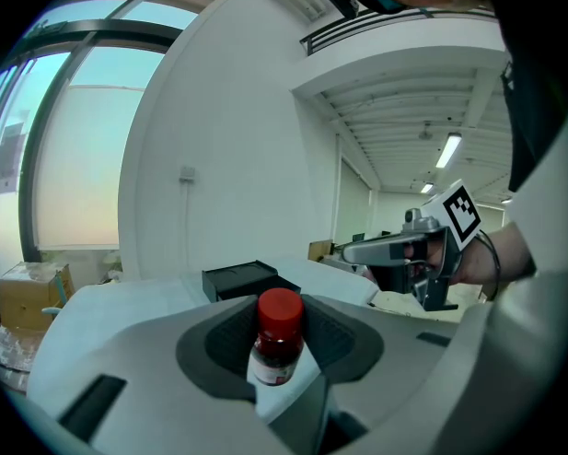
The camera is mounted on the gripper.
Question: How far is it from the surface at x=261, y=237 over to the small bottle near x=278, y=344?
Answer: My estimate is 41.1 in.

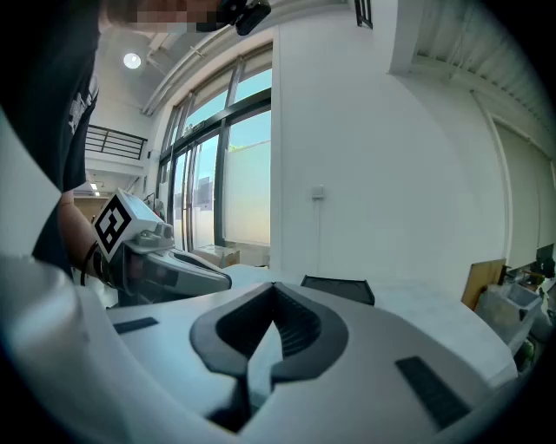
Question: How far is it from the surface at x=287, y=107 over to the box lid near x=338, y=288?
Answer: My estimate is 52.9 in.

